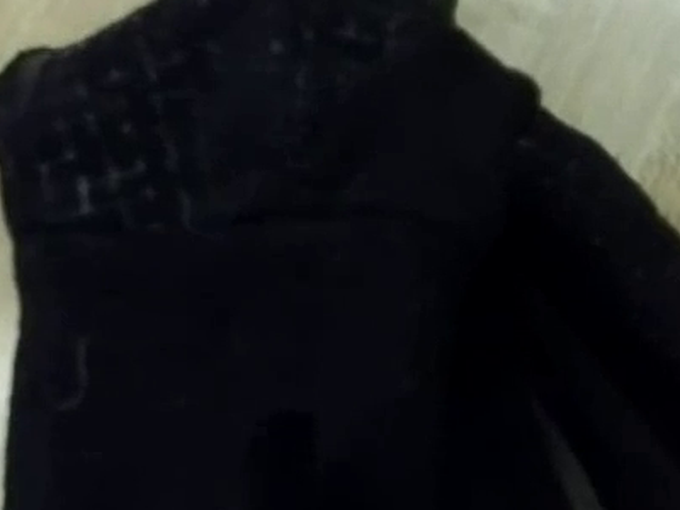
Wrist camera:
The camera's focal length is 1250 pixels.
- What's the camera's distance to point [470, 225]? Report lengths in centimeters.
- I'd estimate 15.5cm.
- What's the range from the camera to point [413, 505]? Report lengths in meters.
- 0.155m or so.
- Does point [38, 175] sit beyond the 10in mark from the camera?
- No.
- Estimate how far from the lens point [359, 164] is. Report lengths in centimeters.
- Maybe 16.0cm.
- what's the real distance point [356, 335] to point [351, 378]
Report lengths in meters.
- The distance is about 0.005m.
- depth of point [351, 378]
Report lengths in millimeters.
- About 158mm from the camera.
